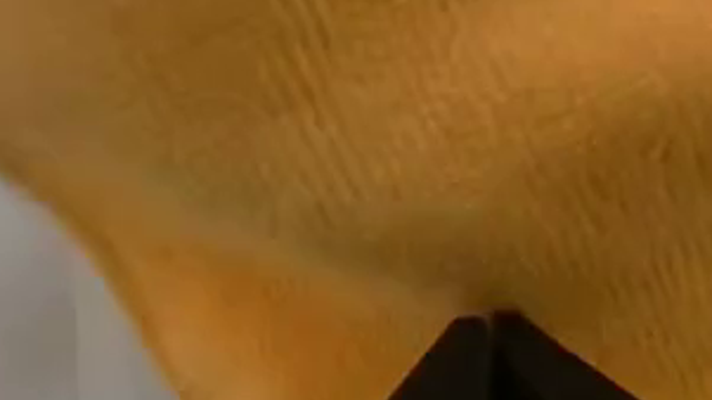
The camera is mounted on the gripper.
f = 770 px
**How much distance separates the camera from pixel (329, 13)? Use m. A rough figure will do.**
Pixel (329, 13) appears at a camera distance of 0.12 m.

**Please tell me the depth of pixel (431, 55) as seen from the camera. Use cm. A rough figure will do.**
From the lens, pixel (431, 55) is about 11 cm away.

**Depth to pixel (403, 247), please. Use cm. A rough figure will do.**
From the lens, pixel (403, 247) is about 12 cm away.

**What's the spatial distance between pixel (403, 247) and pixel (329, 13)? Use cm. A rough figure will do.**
Straight-line distance, pixel (403, 247) to pixel (329, 13): 4 cm.

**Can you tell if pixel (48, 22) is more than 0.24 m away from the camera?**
Nope

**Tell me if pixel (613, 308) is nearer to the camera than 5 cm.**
Nope

